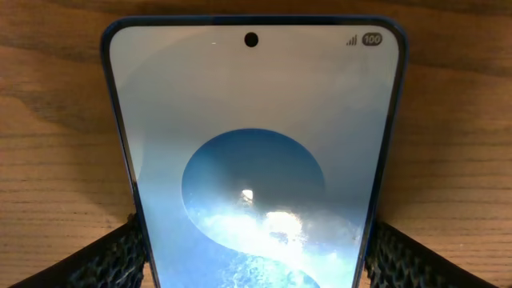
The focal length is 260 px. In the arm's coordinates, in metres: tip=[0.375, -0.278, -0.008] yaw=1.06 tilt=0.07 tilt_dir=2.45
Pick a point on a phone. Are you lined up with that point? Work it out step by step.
Phone: pixel (254, 96)
Where the gripper would land: (255, 236)
Gap right in the image ≈ -0.001 m
Gap up in the image ≈ 0.053 m
Image right, in the arm's axes = (cos(yaw), sin(yaw)) = (cos(1.06), sin(1.06)) = (0.489, 0.872)
Image up, in the arm's axes = (-sin(yaw), cos(yaw)) = (-0.872, 0.489)
Move = gap right · image right + gap up · image up = -0.001 · (0.489, 0.872) + 0.053 · (-0.872, 0.489) = (-0.047, 0.025) m
Target = tip + move = (0.375, -0.278) + (-0.047, 0.025) = (0.328, -0.253) m
Length of the move = √((-0.047)² + 0.025²) = 0.053 m
Lined up (within 0.02 m)? 0.053 ≥ 0.02, so no
